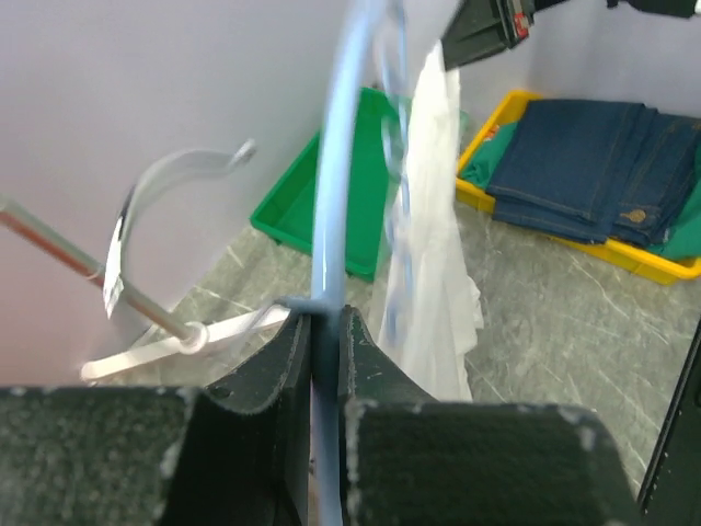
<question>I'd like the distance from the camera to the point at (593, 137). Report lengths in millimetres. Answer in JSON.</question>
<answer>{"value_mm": 675}</answer>
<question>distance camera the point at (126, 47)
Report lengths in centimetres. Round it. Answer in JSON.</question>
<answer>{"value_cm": 51}</answer>
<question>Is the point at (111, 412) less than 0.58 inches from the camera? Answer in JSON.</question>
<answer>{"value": false}</answer>
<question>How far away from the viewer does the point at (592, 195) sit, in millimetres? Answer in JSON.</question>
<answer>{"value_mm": 630}</answer>
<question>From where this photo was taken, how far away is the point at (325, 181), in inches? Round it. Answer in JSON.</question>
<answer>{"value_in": 5}</answer>
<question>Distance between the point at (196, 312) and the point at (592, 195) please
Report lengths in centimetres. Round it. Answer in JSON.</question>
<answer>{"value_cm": 65}</answer>
